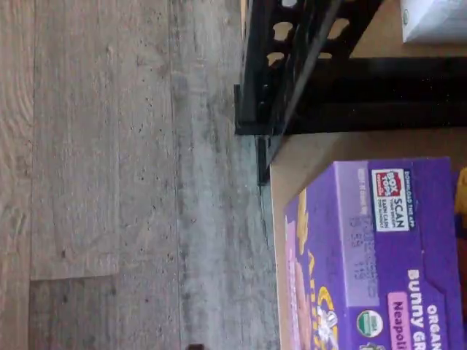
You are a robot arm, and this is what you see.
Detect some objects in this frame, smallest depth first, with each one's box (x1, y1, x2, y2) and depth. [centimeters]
1. purple snack box: [285, 158, 463, 350]; 17.2 cm
2. black metal shelf: [235, 0, 467, 184]; 22.7 cm
3. white box: [401, 0, 467, 43]; 36.3 cm

